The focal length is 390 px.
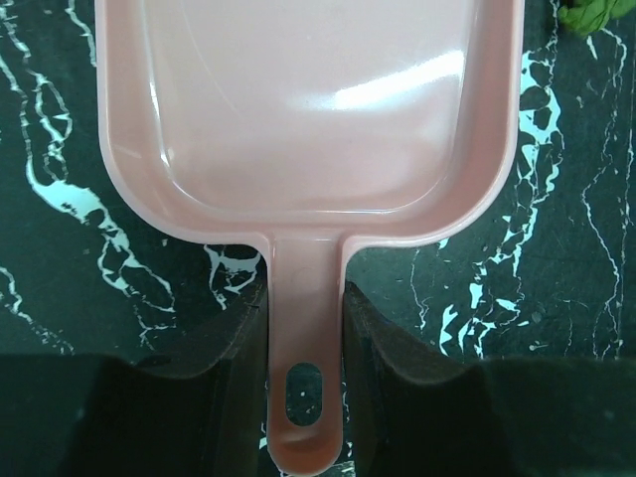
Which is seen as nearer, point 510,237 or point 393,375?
point 393,375

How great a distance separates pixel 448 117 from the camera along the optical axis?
6.49 inches

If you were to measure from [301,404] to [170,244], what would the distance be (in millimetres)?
109

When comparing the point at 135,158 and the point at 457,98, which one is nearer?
the point at 135,158

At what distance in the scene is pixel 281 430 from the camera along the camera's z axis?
0.137 metres

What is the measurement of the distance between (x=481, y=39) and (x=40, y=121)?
7.28 inches

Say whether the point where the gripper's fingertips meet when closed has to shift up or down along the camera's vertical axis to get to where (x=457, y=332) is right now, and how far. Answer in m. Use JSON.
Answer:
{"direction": "down", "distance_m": 0.031}

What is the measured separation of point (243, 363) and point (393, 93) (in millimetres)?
130

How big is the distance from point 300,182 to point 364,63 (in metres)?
0.056

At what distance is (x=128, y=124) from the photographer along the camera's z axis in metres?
0.140

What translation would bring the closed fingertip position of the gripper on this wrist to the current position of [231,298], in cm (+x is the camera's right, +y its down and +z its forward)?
(-3.7, 1.0, 4.1)

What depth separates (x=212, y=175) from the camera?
0.160 m

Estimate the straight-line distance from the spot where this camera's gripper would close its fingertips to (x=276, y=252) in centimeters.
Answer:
2.3

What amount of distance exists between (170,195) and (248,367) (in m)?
0.092

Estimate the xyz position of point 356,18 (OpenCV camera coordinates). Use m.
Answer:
(0.019, -0.091, 0.158)

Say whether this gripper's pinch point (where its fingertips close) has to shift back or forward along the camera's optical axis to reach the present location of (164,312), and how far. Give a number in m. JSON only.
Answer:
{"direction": "forward", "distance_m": 0.039}

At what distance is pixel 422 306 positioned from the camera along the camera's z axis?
20.3 cm

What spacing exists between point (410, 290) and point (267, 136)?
0.345 ft

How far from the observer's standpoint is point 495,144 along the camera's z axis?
0.137m

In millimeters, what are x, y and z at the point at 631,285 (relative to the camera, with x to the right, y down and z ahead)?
(180, 25, 215)

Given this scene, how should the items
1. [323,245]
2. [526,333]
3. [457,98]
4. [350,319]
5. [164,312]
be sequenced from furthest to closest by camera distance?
[526,333]
[164,312]
[457,98]
[323,245]
[350,319]

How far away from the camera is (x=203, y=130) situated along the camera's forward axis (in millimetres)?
158

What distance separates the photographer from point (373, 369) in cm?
6.7

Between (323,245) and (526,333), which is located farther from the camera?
(526,333)

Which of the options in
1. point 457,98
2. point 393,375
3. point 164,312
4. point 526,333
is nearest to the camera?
point 393,375

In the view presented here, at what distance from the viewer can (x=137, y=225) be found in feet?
0.579

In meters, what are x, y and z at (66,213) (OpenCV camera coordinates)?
(-0.109, -0.013, 0.171)
